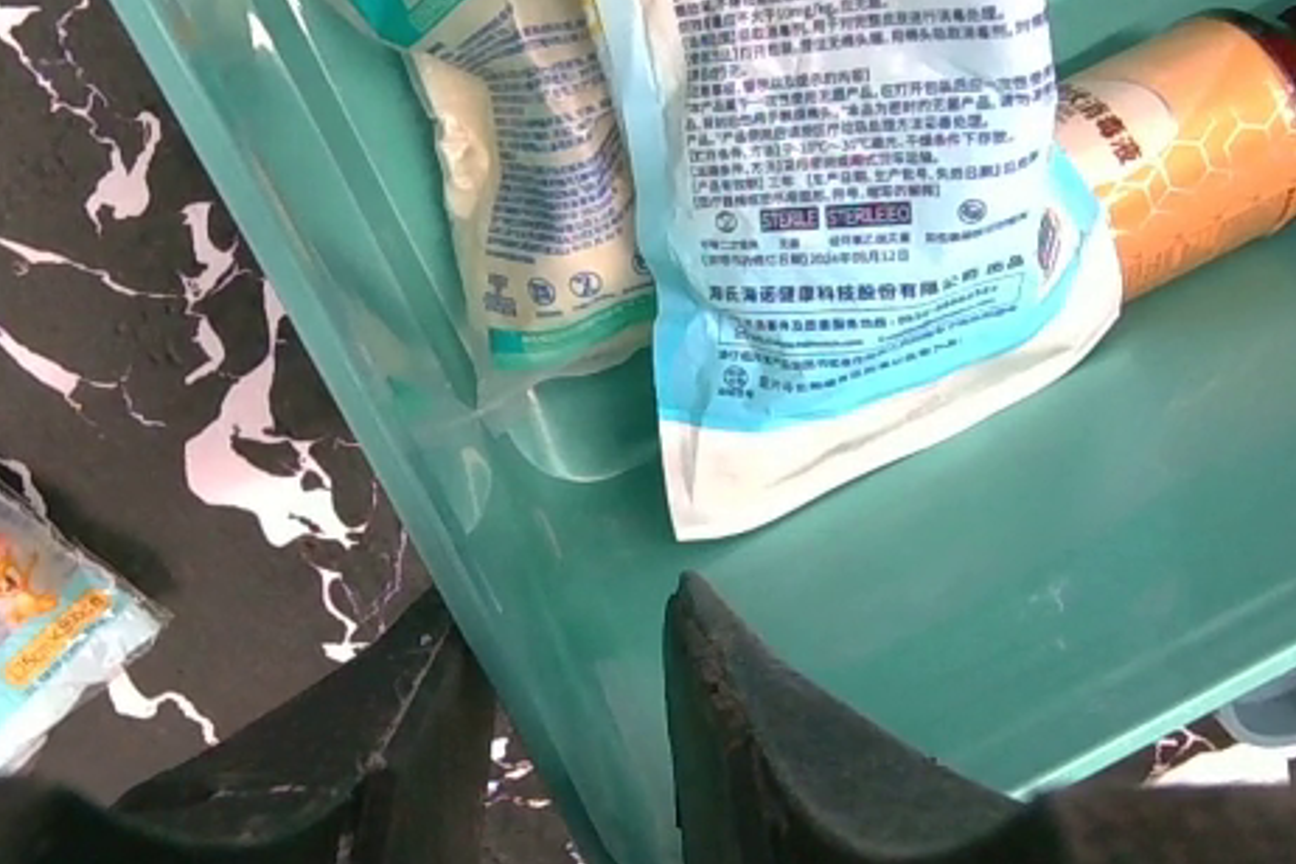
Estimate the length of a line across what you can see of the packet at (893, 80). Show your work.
True size ~ 5.8 cm
Edges: (629, 147), (1048, 42)
Apparent size = sqrt((1048 - 629)**2 + (147 - 42)**2) = 432 px
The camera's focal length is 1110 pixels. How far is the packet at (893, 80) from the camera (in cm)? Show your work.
Distance = focal length * true size / apparent size = 1110 * 5.8 / 432 = 14.9 cm
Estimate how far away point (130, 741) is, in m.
0.244
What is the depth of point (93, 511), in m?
0.226
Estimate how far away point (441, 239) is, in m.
0.202
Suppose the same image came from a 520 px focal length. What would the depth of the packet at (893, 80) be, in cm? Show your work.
Distance = focal length * true size / apparent size = 520 * 5.8 / 432 = 7.0 cm
